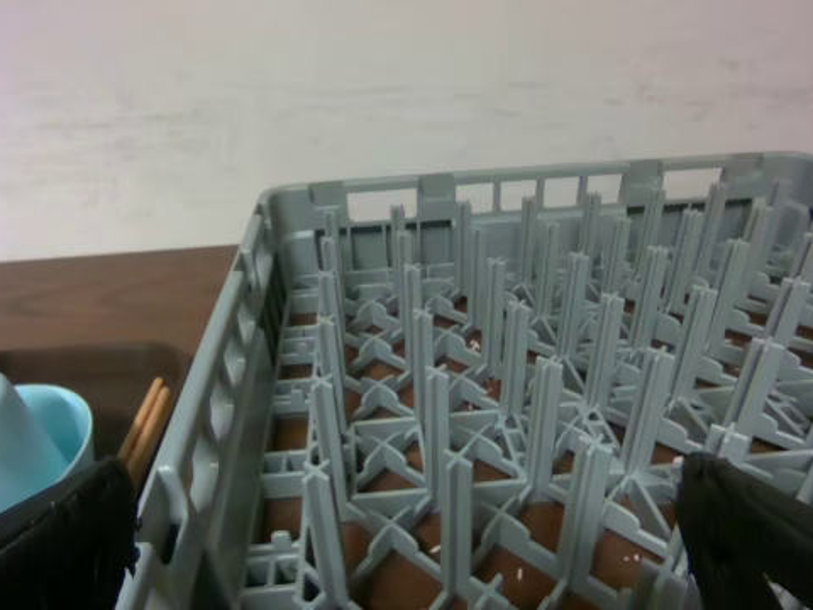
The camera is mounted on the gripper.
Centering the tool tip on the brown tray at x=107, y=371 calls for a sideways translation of 21.9 cm to the left.
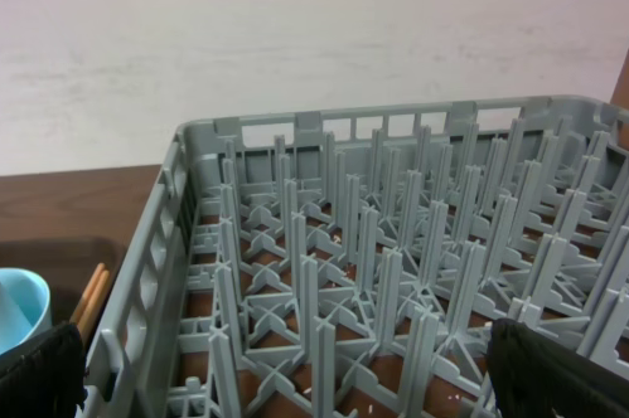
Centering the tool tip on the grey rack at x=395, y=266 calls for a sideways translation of 7.4 cm to the right.
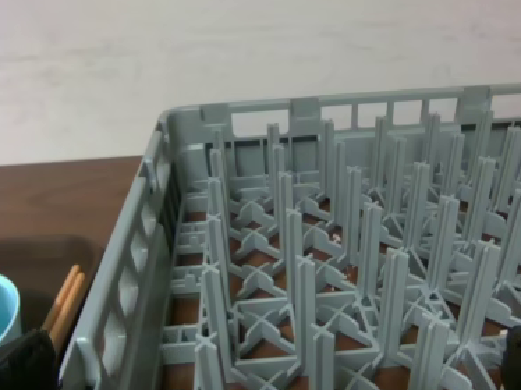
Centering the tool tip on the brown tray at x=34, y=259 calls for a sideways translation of 22.0 cm to the left.
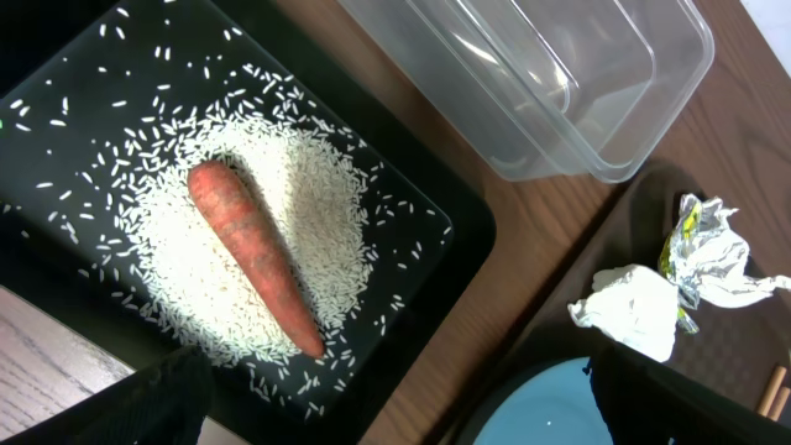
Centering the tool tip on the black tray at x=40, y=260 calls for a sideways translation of 18.7 cm to the left.
